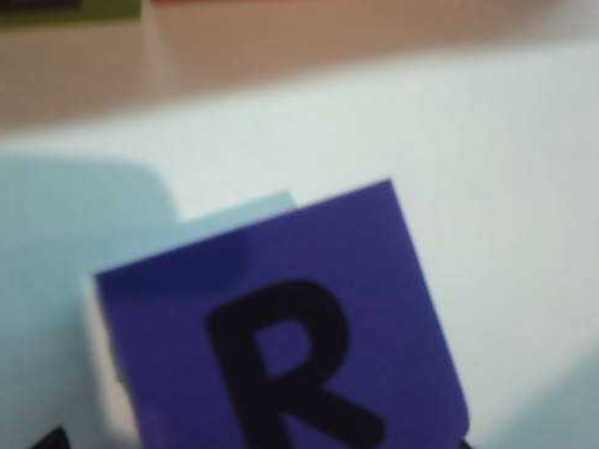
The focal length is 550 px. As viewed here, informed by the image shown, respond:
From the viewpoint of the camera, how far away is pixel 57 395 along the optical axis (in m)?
0.12

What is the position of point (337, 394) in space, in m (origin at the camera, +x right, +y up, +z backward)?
(0.006, -0.027, -0.089)

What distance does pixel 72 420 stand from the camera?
12.2 centimetres

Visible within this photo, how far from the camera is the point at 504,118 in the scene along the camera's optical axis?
6.64 inches

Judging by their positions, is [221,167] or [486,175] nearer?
[221,167]

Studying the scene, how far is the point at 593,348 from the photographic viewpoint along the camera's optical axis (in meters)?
0.17

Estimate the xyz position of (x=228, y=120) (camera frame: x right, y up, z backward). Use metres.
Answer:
(-0.018, 0.027, -0.142)

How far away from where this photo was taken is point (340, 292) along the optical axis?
9.1 cm

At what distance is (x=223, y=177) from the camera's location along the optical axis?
0.14 metres

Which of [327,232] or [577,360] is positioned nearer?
[327,232]

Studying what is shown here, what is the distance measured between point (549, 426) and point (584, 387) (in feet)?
0.06

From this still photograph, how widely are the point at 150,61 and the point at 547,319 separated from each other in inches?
5.20

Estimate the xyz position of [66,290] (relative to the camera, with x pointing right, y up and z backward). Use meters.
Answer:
(-0.052, -0.015, -0.126)

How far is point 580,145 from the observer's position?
0.578ft

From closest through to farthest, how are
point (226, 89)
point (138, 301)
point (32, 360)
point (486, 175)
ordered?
point (138, 301)
point (32, 360)
point (226, 89)
point (486, 175)

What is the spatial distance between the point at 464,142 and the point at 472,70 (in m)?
0.02

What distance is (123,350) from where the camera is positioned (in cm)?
8.0

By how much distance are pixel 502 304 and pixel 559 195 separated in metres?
0.04

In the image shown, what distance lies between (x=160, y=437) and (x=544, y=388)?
0.403ft

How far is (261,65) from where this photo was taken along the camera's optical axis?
0.15m

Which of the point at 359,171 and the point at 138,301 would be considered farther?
the point at 359,171

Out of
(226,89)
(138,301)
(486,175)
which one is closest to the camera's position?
(138,301)
